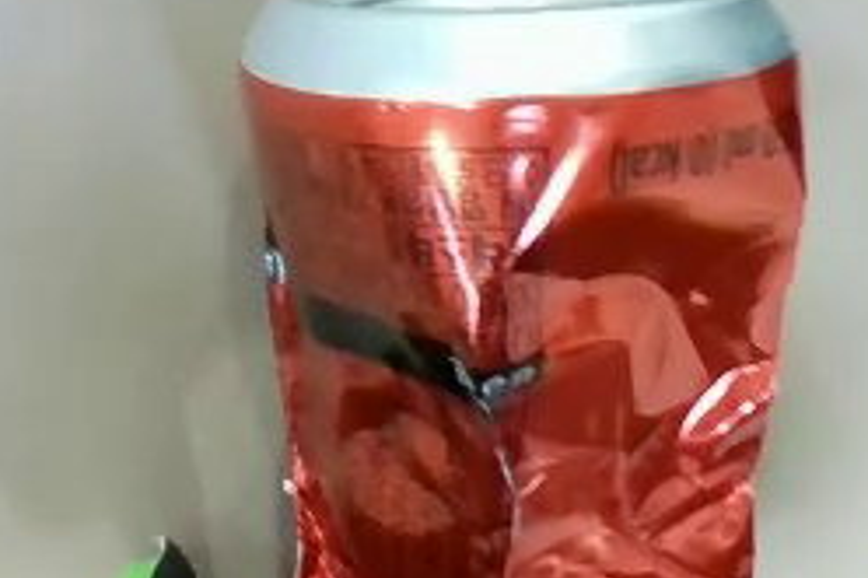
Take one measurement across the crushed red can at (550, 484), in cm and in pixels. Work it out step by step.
Real size ≈ 5.0 cm
Endpoints: (287, 491), (753, 480)
Apparent size = √((753 − 287)² + (491 − 480)²) = 466 px
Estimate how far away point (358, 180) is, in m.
0.102
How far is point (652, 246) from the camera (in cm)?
10.2
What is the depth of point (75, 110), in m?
0.132
